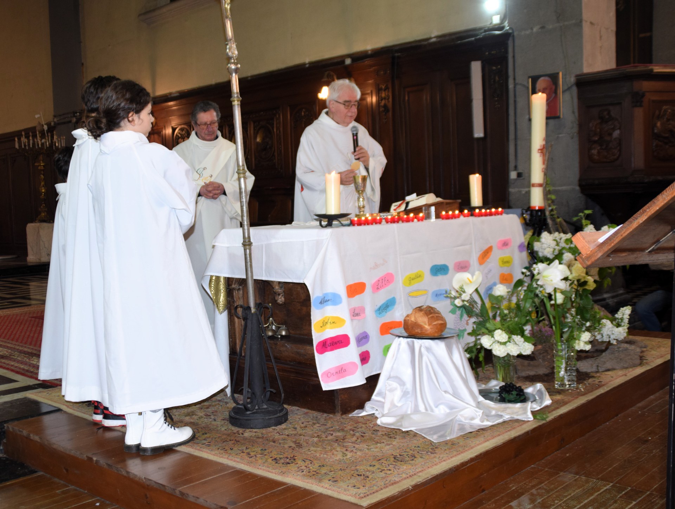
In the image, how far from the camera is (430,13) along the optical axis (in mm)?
7516

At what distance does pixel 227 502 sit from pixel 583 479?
1.41 m

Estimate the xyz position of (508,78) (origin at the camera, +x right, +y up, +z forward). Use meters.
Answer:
(1.79, 1.84, 7.00)

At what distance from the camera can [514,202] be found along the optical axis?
7082mm

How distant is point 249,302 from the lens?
2.92 metres

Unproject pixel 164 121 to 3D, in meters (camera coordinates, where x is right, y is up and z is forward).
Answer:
(-2.84, 2.18, 10.95)

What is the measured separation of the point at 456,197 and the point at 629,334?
3262mm

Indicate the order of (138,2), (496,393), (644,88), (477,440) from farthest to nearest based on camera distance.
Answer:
(138,2), (644,88), (496,393), (477,440)

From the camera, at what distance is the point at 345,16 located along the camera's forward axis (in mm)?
8320

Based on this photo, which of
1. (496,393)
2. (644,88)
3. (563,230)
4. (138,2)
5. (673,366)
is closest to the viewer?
(673,366)

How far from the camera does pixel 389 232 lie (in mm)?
3230

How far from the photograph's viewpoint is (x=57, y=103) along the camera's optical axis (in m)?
12.7

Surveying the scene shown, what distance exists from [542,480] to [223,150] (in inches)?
112

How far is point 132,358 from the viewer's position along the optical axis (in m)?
2.64

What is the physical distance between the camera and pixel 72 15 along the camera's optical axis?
12336mm

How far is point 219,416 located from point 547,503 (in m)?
1.55

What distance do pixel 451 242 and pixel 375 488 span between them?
5.57ft

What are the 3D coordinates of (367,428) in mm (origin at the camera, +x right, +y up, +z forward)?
(129, -758, 2908)

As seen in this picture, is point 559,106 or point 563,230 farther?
point 559,106

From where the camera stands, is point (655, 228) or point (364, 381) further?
point (364, 381)

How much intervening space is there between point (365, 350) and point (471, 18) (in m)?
5.22

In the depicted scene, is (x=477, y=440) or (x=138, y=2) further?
(x=138, y=2)

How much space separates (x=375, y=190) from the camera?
4.38m
